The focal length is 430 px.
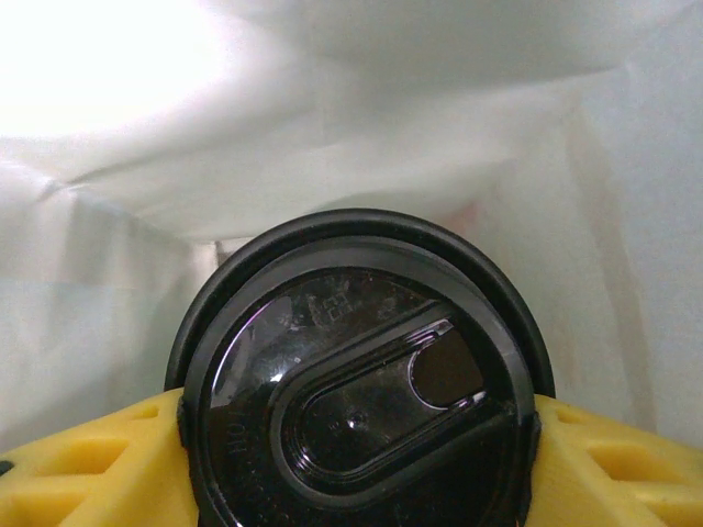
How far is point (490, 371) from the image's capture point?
0.083 m

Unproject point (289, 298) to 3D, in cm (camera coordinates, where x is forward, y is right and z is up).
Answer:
(8.5, -1.2, -0.7)

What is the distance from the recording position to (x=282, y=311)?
8.5 centimetres

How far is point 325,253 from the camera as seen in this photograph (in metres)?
0.083

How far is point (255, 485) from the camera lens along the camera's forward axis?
80 millimetres

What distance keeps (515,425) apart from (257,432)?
49 millimetres

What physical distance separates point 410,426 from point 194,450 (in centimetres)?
4.4

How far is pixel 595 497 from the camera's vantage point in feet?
0.199

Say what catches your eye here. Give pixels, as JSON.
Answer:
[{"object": "paper bag", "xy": [419, 98]}]

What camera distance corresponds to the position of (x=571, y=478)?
6.8 centimetres

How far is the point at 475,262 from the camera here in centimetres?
9.3

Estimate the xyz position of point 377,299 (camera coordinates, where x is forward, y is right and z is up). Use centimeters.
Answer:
(8.5, 0.5, -0.7)

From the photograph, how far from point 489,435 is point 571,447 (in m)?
0.015

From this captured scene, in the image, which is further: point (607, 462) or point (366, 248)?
point (366, 248)

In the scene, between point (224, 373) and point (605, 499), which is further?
point (224, 373)

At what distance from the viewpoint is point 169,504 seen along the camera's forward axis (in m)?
0.076

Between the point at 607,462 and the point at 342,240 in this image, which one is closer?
the point at 607,462
